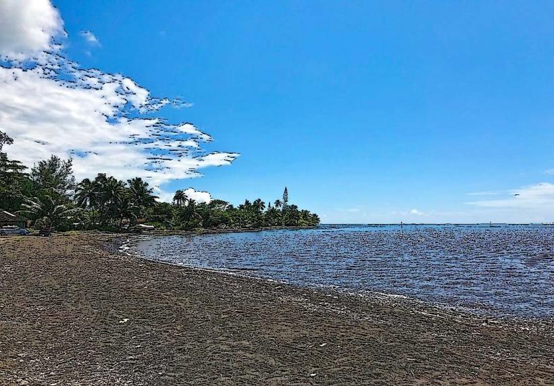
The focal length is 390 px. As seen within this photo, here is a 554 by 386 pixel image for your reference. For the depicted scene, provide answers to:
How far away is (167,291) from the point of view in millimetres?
15016

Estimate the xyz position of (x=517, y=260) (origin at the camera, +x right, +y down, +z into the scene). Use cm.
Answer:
(1963, 553, 3158)

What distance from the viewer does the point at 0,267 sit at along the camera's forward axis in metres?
19.0

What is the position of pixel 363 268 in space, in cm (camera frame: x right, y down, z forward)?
(559, 493, 2512)

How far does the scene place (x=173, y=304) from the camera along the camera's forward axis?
499 inches

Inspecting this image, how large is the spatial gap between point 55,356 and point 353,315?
25.9 ft

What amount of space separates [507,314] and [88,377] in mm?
12676

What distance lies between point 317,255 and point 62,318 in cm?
2685

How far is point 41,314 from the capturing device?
10586 mm

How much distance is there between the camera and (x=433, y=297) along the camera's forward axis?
1584 centimetres

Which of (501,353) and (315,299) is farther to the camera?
(315,299)

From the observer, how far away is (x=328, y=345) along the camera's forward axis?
28.7 ft

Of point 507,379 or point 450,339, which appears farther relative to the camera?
point 450,339

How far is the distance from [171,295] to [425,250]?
36.1 m

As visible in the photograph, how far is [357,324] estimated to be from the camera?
10695mm

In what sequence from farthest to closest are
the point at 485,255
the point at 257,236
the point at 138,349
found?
1. the point at 257,236
2. the point at 485,255
3. the point at 138,349

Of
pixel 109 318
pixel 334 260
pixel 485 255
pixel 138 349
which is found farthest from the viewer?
pixel 485 255

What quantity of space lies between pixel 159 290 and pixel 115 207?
6454cm

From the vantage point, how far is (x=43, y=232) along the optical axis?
160 ft

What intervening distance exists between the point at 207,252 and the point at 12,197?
145 ft

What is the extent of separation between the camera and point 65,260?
23406 mm

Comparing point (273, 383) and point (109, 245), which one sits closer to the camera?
point (273, 383)

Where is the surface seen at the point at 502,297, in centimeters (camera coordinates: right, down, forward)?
(929, 432, 1593)
